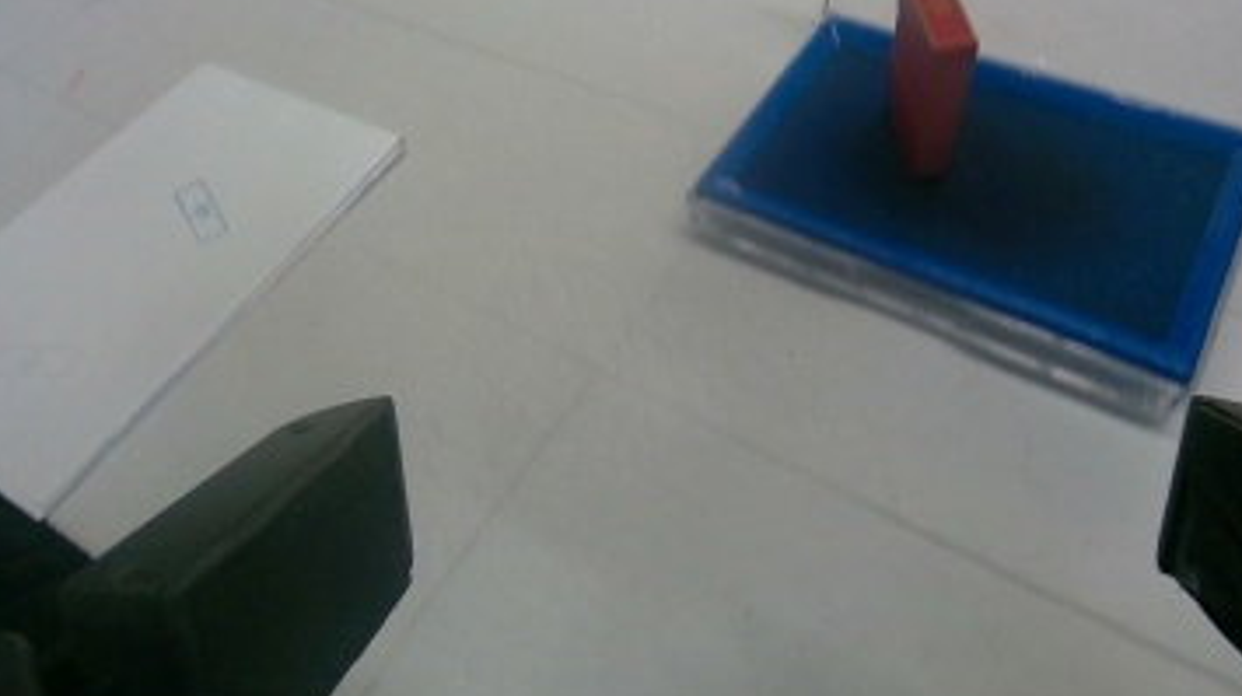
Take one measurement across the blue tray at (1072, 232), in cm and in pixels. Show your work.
Actual size ≈ 13.1 cm
Edge pixels: (749, 118), (1221, 282)
Size in pixels = √((1221 − 749)² + (282 − 118)²) = 500 px
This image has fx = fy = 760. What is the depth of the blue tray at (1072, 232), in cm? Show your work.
Distance from the camera = focal length × actual size ÷ size in pixels = 760 × 13.1 ÷ 500 = 19.9 cm
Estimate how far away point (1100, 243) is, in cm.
19.3
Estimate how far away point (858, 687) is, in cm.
16.1
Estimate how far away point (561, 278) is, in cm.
22.4
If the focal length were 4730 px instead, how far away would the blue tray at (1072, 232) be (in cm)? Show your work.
Distance from the camera = focal length × actual size ÷ size in pixels = 4730 × 13.1 ÷ 500 = 123.9 cm
